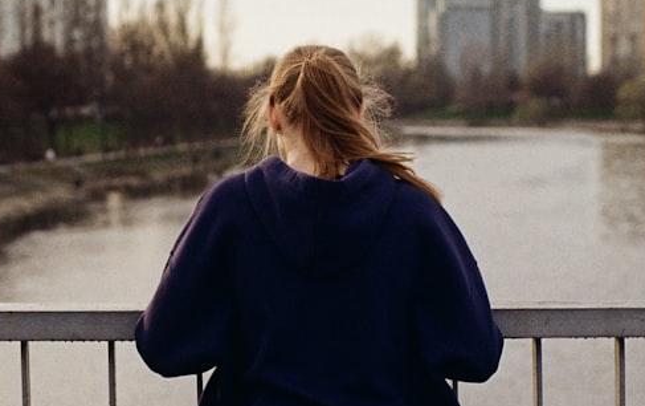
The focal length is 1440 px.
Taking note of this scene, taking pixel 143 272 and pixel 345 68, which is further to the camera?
pixel 143 272

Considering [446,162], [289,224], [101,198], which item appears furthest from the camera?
[446,162]

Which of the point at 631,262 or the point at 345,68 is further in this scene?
the point at 631,262

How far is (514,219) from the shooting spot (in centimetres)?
3788

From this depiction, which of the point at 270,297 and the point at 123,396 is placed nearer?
the point at 270,297

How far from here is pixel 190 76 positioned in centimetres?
6816

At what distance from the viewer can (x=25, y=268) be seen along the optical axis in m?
30.3

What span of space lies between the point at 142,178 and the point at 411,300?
55.0 metres

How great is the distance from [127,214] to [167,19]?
2943 centimetres

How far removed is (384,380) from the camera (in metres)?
2.07

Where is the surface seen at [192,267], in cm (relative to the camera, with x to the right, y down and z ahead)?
(-19, 9, 208)

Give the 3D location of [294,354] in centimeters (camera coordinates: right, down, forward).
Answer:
(-4, 21, 205)

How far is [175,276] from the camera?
6.86 feet

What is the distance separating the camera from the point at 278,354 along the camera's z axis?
2064mm

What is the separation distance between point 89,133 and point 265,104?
65.5m

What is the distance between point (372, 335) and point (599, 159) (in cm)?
6462

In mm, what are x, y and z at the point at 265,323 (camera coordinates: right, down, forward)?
(-81, 170, 2062)

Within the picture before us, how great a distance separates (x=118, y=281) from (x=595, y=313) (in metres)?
25.7

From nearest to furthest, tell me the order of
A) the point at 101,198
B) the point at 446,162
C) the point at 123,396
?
the point at 123,396, the point at 101,198, the point at 446,162

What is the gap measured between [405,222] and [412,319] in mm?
150

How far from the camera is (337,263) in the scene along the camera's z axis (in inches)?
79.8

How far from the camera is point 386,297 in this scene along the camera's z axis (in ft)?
6.75

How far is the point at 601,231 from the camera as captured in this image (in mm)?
35608
